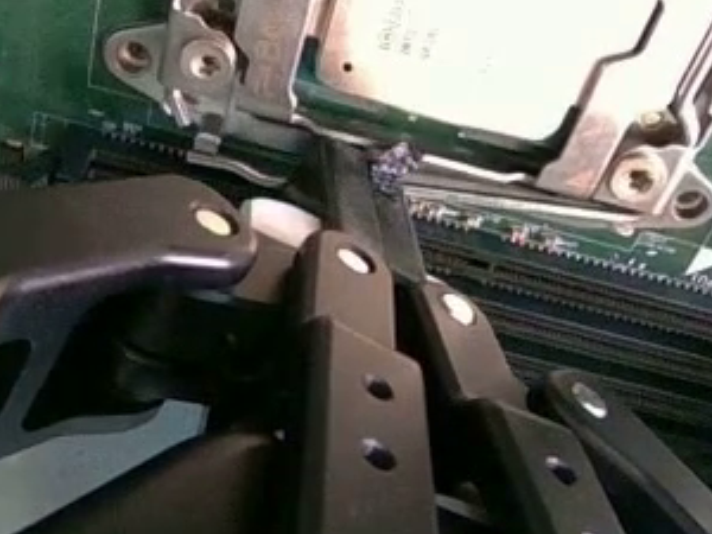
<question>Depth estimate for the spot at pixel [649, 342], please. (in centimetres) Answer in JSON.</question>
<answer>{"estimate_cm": 17.5}</answer>
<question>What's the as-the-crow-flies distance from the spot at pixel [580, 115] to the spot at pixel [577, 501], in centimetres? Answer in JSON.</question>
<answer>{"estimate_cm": 6.9}</answer>
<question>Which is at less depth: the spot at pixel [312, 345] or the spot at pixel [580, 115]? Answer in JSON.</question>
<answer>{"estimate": "spot at pixel [312, 345]"}</answer>
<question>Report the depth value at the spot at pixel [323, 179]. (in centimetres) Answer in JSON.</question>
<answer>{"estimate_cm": 14.0}</answer>
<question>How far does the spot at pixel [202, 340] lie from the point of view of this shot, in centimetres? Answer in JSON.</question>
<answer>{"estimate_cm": 10.5}</answer>
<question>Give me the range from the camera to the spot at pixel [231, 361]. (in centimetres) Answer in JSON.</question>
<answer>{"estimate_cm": 10.7}</answer>
